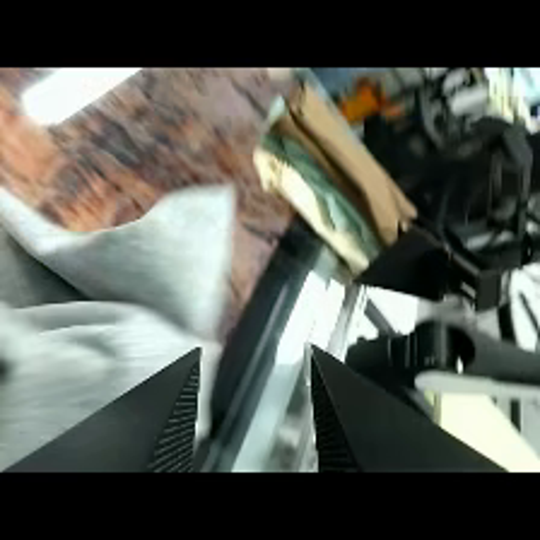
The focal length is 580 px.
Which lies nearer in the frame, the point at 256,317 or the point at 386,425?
the point at 386,425

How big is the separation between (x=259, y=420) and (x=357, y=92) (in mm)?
2278

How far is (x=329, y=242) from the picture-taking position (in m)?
0.912

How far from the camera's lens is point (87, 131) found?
0.618 metres

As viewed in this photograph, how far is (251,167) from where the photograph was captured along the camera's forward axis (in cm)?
84.0

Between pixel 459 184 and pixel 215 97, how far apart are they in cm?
124.6

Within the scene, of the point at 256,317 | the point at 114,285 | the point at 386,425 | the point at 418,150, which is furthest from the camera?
the point at 418,150

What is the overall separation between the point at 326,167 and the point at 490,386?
0.376 metres

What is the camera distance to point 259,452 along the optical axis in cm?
64.9

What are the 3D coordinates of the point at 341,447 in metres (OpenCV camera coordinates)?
(0.021, 0.040, 0.138)

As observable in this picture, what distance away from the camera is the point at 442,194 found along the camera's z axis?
74.60 inches

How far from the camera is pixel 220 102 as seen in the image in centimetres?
83.2

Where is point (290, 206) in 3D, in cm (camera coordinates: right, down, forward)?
(5.9, -11.1, 88.4)

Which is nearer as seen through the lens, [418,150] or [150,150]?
[150,150]

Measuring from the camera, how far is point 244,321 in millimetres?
725

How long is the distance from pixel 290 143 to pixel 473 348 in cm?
37.8

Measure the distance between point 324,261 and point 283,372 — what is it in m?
0.237

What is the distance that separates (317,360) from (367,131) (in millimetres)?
2088

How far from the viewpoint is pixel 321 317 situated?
0.843m

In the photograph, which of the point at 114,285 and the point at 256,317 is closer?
the point at 114,285

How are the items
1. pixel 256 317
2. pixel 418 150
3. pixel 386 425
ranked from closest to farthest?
1. pixel 386 425
2. pixel 256 317
3. pixel 418 150

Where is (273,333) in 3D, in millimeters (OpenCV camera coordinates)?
(29, 72, 761)

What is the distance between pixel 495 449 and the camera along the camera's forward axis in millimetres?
1040
